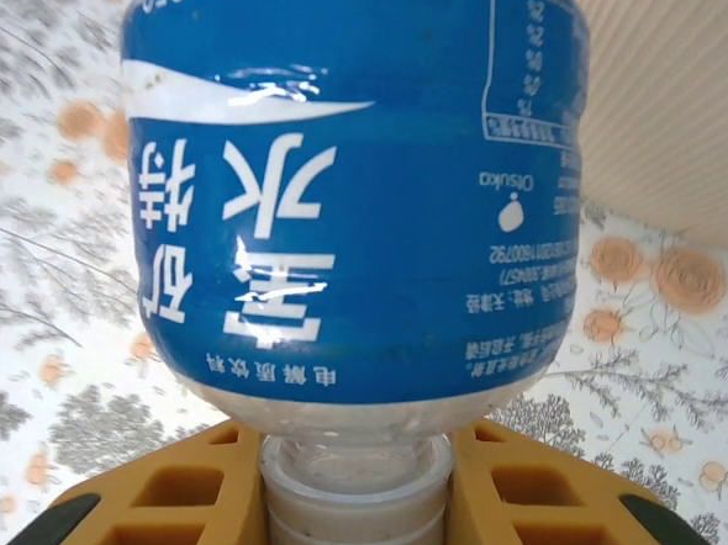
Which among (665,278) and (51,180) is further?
(51,180)

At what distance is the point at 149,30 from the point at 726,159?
0.220m

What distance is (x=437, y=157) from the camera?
46 mm

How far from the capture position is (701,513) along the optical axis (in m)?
0.259

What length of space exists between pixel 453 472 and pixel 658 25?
0.486 ft

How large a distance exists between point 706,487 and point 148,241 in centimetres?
31.3

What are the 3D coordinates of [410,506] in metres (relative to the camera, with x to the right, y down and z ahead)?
(0.006, 0.031, 0.066)

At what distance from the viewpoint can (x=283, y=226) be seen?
0.153 feet

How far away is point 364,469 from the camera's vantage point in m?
0.066

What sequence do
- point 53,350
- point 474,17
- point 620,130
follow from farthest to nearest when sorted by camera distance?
point 53,350 > point 620,130 > point 474,17

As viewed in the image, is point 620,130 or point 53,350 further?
point 53,350

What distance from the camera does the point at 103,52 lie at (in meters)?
0.337

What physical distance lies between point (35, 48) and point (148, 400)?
268 mm

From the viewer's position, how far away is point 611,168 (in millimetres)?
239

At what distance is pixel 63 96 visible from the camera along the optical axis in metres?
0.333

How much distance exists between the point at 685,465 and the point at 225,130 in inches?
12.13

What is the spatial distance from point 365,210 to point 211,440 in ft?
0.176

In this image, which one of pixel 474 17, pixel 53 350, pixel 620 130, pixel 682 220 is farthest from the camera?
pixel 53 350

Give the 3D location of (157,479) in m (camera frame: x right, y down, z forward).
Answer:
(-0.030, 0.030, 0.069)

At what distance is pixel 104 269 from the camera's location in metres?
0.309

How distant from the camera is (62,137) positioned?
1.076ft

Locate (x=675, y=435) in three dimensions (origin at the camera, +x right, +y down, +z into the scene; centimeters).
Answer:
(16.9, 8.8, 26.6)

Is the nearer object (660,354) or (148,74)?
(148,74)
